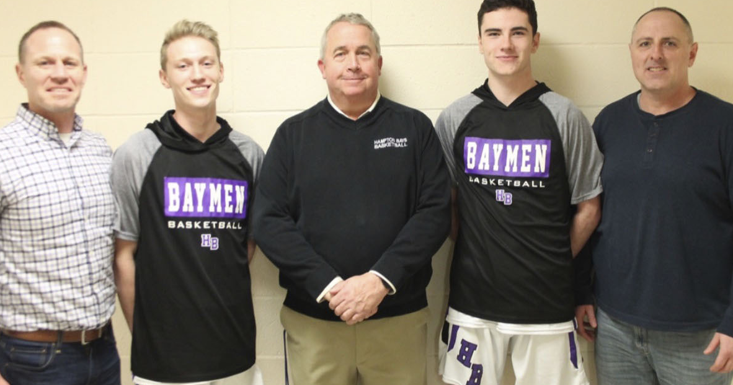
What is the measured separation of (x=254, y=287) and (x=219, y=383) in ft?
1.64

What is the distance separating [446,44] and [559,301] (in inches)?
46.1

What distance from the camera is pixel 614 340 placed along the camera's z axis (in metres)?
1.94

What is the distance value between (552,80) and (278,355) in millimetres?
1750

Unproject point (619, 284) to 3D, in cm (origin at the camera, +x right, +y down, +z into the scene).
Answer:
(94, 34, 189)

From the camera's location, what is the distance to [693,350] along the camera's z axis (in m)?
1.80

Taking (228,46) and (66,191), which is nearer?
(66,191)

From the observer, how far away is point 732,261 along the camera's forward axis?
1.80 metres

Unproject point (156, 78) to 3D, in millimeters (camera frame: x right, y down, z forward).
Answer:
(-938, -510, 2227)

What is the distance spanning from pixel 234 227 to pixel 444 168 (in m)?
0.82

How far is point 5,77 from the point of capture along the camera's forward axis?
7.28 ft

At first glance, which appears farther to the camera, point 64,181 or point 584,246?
point 584,246

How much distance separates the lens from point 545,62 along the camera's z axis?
225cm

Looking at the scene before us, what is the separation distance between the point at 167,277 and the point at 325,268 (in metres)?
0.57

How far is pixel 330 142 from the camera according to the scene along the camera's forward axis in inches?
73.9

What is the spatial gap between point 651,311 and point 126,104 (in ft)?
7.48

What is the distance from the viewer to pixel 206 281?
1.80 metres

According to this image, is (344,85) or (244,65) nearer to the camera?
(344,85)

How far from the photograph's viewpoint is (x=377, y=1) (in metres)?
2.20

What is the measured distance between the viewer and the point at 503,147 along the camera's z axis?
1.91 m

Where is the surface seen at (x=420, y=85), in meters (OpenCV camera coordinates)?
(0.24, -0.48, 2.23)
